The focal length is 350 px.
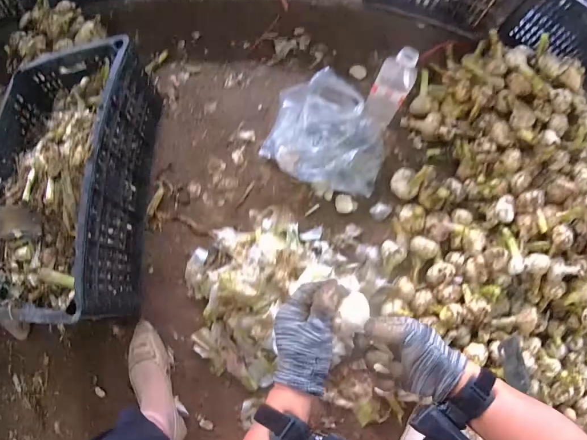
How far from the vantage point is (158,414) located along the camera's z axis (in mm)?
463

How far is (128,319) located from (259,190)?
341 mm

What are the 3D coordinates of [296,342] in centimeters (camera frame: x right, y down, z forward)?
(0.0, 11.6, 32.3)

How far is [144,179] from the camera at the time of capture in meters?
0.626

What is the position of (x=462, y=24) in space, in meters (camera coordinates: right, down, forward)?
(0.318, -0.430, 0.599)

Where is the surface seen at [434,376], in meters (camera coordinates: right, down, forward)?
(0.138, 0.160, 0.311)

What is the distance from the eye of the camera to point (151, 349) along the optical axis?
1.775ft

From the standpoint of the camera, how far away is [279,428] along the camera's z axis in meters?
0.289

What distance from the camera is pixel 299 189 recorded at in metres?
0.657

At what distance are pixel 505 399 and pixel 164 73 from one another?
85.0 centimetres

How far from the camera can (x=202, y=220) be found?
64.9 cm

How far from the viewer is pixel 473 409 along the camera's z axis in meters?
0.289

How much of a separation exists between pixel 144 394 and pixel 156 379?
35 mm

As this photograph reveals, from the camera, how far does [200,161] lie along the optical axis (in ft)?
2.187

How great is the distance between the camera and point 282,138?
2.118 feet
